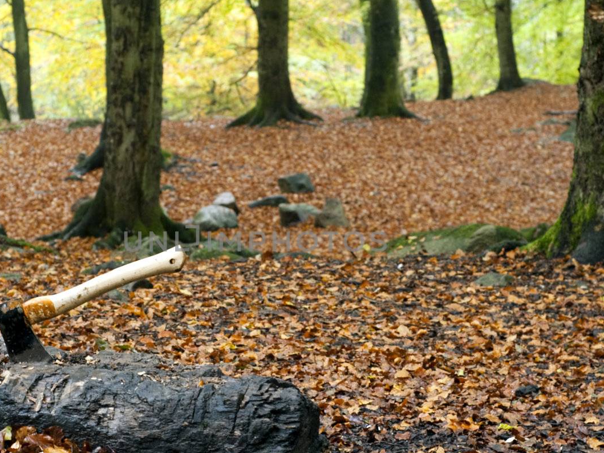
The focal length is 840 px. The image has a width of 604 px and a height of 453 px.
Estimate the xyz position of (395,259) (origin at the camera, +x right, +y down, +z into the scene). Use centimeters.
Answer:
(110, 39, 995)

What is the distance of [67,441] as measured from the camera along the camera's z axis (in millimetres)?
3996

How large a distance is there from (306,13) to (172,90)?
527 cm

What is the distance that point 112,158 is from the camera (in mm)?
10764

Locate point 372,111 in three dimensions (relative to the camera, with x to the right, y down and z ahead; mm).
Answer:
(1764, -2902, 21325)

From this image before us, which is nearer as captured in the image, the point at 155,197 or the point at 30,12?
the point at 155,197

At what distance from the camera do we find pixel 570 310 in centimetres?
773

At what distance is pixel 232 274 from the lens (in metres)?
9.18

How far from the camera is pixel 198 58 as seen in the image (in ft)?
89.5

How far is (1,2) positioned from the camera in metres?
34.5

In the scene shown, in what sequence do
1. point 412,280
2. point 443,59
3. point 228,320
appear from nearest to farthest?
point 228,320 < point 412,280 < point 443,59

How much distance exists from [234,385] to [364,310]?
3.83m

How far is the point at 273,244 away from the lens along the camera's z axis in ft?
39.4

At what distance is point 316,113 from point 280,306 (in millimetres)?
15921

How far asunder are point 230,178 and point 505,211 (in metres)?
5.17

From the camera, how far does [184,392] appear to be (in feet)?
13.6

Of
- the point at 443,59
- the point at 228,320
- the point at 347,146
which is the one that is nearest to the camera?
the point at 228,320

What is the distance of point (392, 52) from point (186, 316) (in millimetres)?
14645

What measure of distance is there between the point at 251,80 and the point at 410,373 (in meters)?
26.0

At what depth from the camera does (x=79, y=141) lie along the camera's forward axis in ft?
60.9

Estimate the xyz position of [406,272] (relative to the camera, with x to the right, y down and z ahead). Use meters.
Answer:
(1.15, 0.51, 9.30)

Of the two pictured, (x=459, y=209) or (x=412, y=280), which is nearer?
(x=412, y=280)

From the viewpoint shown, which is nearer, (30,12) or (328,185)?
(328,185)
